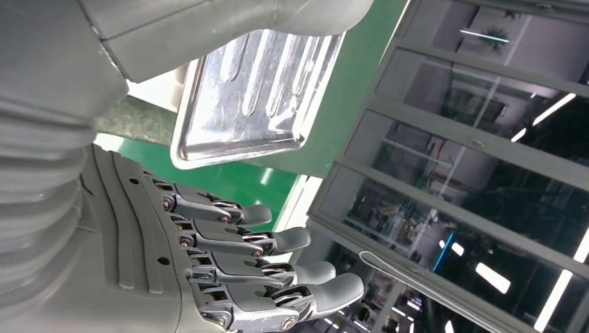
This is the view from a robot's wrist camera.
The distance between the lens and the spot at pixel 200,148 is 25.1 cm.
